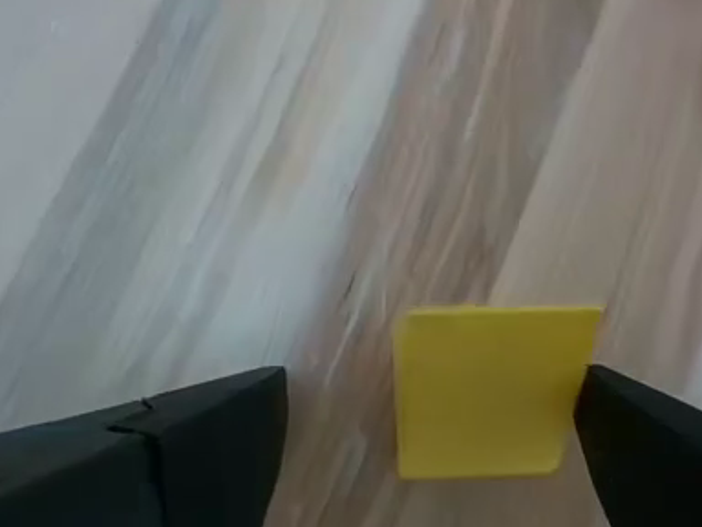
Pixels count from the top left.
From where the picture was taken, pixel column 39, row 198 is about 13.0 centimetres away.
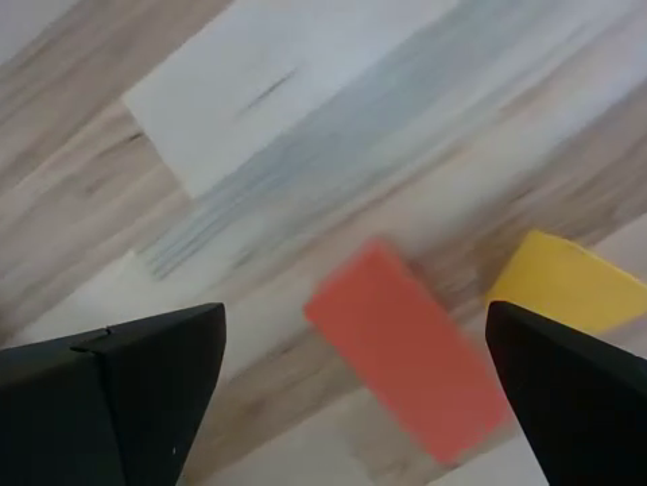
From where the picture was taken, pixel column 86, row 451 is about 5.3 centimetres away.
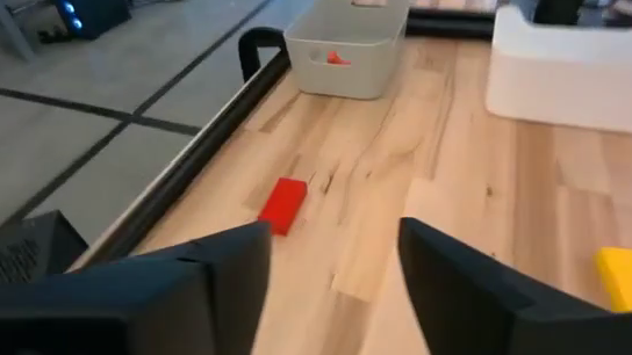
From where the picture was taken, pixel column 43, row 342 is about 3.4 centimetres away.
